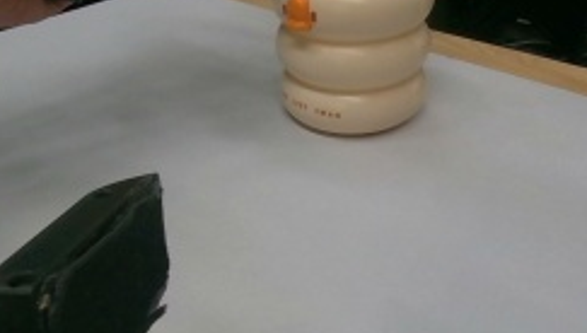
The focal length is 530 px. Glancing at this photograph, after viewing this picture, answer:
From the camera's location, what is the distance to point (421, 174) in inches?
12.07

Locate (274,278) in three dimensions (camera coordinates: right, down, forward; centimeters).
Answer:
(-0.9, 5.3, 24.7)

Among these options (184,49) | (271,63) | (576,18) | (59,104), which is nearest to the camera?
(59,104)

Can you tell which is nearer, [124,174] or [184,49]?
[124,174]

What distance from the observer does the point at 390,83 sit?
32.2 cm

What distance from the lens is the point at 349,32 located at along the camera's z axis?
0.988 feet

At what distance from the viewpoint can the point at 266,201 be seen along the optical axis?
29.5cm

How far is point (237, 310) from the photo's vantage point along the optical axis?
23.3cm

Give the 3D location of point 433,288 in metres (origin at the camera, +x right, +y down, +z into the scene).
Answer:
(0.064, 0.056, 0.234)

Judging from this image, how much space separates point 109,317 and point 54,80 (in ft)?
1.38

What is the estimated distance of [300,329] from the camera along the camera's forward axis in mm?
222

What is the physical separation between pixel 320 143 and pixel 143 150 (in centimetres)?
11.5

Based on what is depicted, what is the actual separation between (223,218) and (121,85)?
7.93 inches

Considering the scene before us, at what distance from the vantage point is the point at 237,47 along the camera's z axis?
0.49m

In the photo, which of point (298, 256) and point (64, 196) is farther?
point (64, 196)

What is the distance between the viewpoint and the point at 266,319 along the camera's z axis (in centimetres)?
22.8

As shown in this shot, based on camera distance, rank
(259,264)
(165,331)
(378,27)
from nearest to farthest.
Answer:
(165,331) < (259,264) < (378,27)

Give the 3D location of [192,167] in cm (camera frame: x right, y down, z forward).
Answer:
(-6.2, 0.1, 32.9)

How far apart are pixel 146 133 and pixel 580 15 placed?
1.61 metres

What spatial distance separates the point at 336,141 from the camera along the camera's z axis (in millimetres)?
343

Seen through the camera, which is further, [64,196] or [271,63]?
[271,63]

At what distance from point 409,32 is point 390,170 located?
0.277 ft

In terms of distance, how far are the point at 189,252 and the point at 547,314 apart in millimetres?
169
